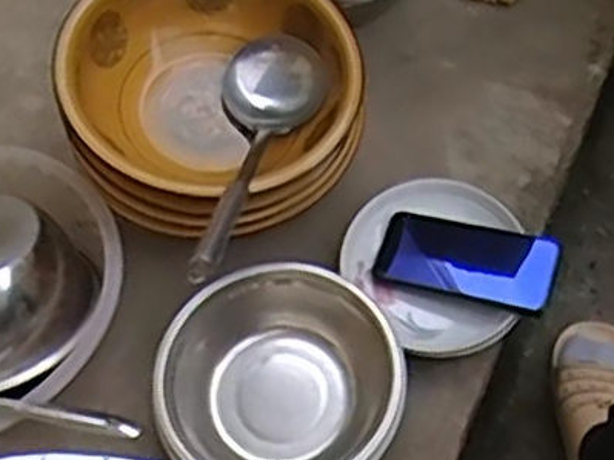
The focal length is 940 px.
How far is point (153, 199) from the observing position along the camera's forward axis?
0.807 m

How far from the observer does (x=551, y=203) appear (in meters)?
0.935

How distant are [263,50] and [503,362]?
1.283 ft

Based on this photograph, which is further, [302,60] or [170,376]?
[302,60]

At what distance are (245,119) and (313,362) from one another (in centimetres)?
23.0

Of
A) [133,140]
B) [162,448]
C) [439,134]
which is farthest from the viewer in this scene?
[439,134]

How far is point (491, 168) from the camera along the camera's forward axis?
95.3 cm

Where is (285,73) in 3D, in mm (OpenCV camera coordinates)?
(-19, -144, 869)

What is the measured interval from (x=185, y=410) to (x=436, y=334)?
22.6 centimetres

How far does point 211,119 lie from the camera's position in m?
0.888

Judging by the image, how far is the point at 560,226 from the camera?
1.019m

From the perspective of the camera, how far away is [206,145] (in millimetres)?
883

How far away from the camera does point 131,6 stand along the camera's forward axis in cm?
87.8

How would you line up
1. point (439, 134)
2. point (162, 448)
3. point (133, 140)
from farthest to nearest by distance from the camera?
1. point (439, 134)
2. point (133, 140)
3. point (162, 448)

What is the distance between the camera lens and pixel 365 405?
78.0 cm

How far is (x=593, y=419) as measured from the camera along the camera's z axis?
81.7 centimetres

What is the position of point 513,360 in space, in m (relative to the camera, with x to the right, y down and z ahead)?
(0.209, 0.133, 0.949)

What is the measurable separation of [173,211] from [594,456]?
41.5cm

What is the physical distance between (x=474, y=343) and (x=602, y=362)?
0.136m

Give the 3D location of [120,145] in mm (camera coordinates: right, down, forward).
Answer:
(-160, -74, 843)

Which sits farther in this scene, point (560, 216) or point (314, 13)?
point (560, 216)

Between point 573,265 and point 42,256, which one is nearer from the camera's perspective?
point 42,256

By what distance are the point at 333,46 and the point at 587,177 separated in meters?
0.345
